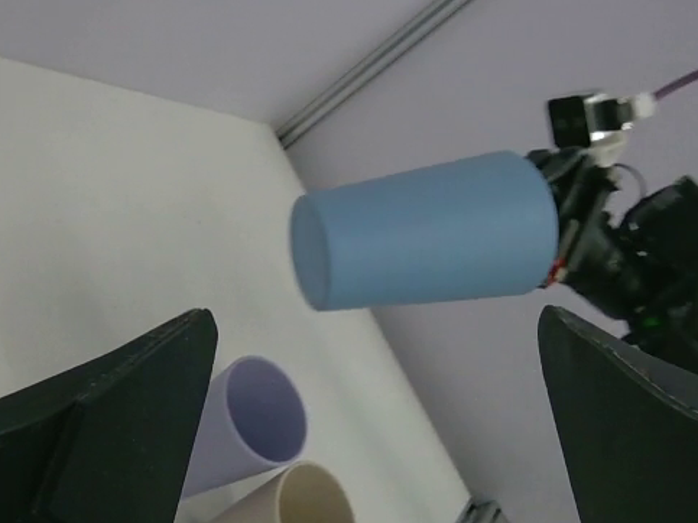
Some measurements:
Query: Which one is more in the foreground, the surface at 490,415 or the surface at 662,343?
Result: The surface at 662,343
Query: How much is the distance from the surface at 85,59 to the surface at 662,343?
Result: Roughly 65.0 centimetres
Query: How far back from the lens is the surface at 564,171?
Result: Roughly 37.7 centimetres
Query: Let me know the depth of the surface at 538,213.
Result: Roughly 29.2 centimetres
